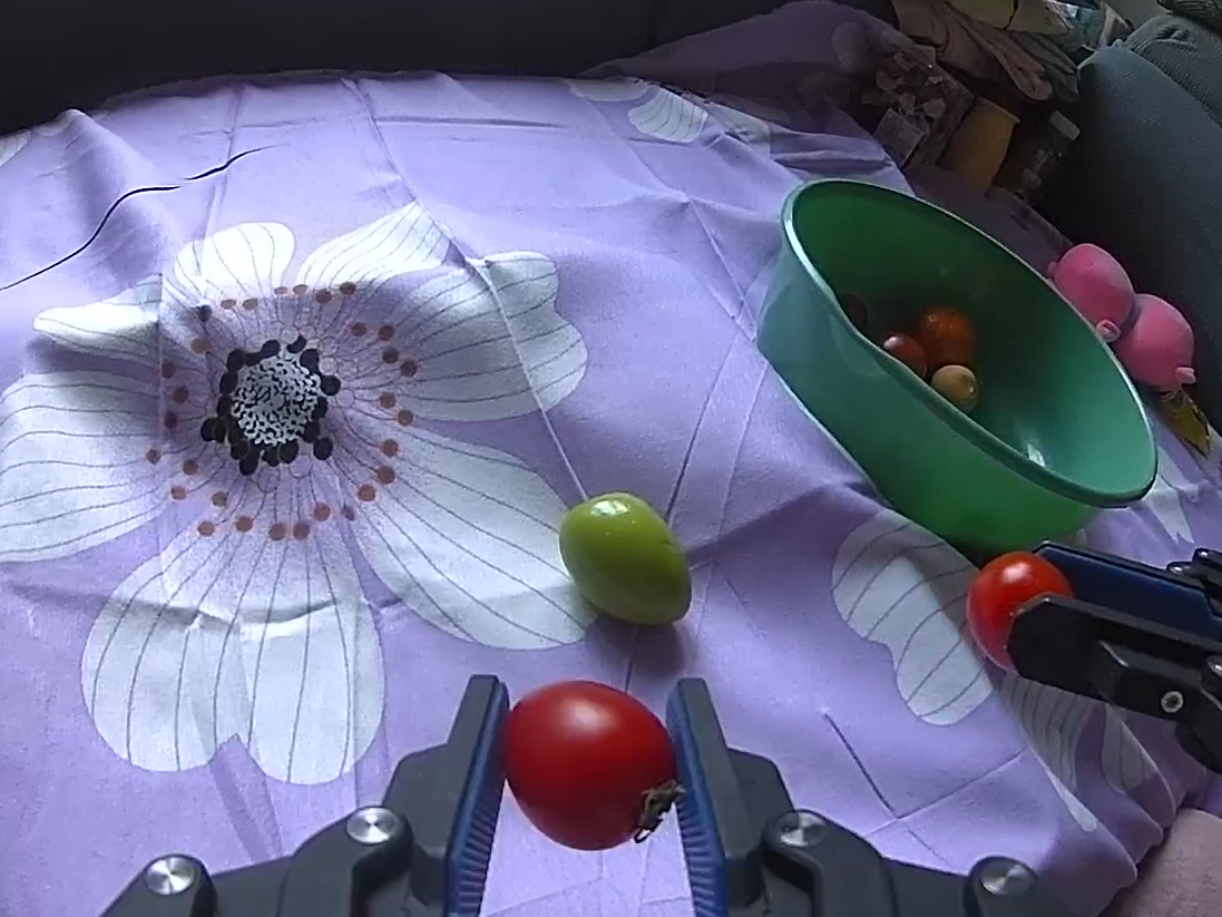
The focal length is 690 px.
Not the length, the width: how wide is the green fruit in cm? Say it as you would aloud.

three centimetres

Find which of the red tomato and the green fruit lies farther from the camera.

the green fruit

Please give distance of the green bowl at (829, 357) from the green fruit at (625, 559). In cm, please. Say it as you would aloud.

ten centimetres

